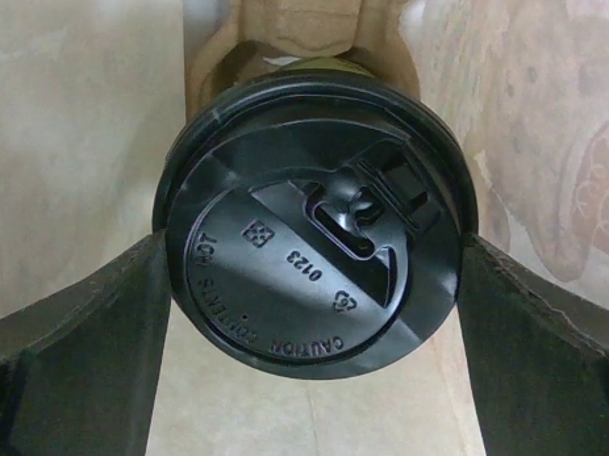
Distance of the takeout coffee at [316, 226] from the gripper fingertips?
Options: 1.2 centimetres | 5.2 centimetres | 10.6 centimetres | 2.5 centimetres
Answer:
1.2 centimetres
